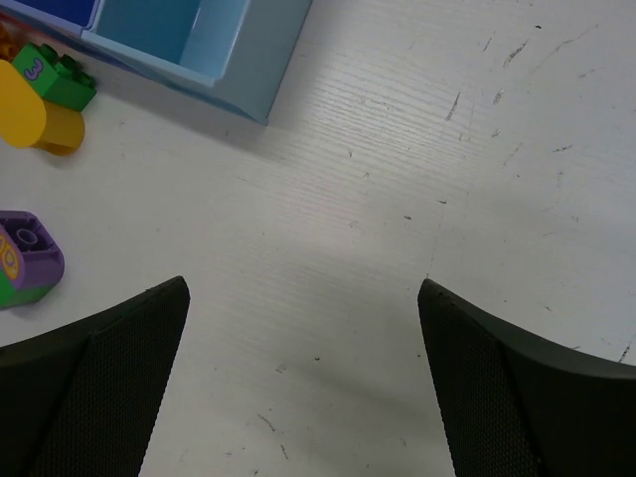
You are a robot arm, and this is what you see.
Q1. Need depth of the purple lego at <29, 258> from the camera. In cm, please. Number only.
A1. 25.4

Q2. Say how far pixel <526, 435> is from the purple lego at <29, 258>. In cm, please. Number only.
A2. 29.5

Q3. i need the depth for pixel <126, 286>
In cm, please. Number only.
A3. 27.2

